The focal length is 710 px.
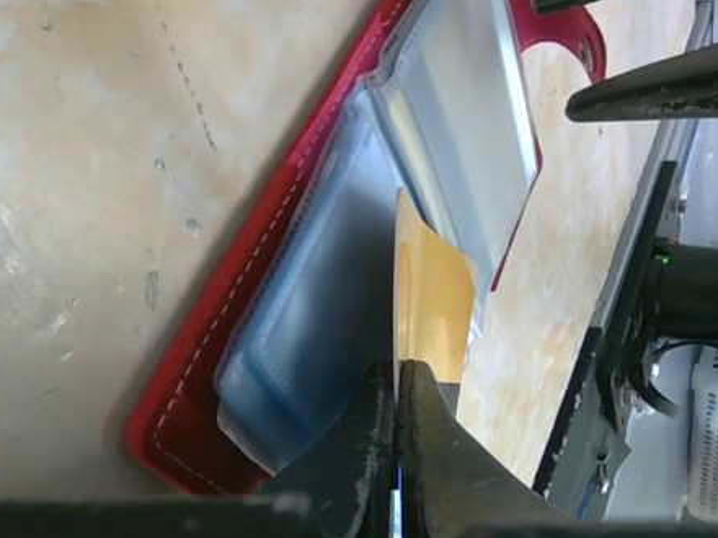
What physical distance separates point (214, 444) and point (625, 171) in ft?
1.10

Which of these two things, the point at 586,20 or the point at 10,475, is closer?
the point at 10,475

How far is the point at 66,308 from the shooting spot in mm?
100

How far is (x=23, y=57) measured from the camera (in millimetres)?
91

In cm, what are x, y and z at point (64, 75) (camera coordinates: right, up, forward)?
(-3.9, 2.6, 9.6)

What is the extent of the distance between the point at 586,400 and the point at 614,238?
0.304 ft

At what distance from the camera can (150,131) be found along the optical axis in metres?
0.11

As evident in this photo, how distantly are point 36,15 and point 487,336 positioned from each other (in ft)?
0.58

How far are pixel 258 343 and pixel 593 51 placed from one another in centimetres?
15.5

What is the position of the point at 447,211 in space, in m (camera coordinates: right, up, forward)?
(0.023, 0.015, 0.179)

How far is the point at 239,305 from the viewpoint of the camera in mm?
124

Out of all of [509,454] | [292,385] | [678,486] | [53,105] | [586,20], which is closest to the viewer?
[53,105]

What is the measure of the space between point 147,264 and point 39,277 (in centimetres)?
1.8

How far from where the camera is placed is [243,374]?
11.6cm

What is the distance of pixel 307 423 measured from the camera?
0.436 feet

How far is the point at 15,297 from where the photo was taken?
9.3 cm

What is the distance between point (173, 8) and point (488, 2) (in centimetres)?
10.7

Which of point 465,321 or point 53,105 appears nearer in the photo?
point 53,105

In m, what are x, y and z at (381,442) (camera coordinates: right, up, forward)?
(0.003, -0.024, 0.099)

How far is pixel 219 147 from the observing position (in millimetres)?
122

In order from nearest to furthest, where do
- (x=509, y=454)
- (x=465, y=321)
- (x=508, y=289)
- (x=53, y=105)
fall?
(x=53, y=105) → (x=465, y=321) → (x=508, y=289) → (x=509, y=454)

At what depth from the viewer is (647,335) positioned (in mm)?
421
